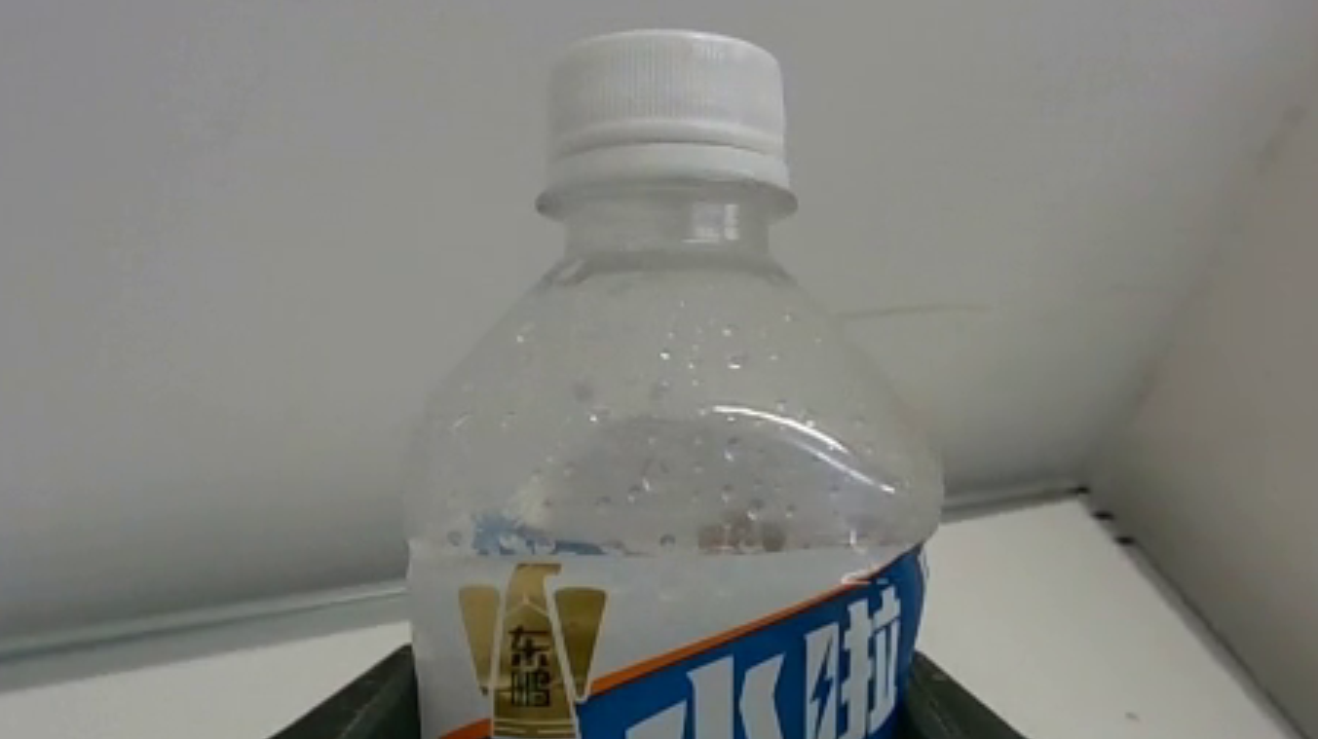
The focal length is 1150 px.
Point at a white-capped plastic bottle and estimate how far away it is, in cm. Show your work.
Location: (676, 495)
Edges: (416, 632), (913, 632)
Size in pixels = 913 - 416 = 497 px
True size ≈ 5.4 cm
Distance = focal length * true size / size in pixels = 1150 * 5.4 / 497 = 12.5 cm
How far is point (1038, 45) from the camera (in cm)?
63.1
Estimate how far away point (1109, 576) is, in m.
0.834
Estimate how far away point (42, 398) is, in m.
0.540
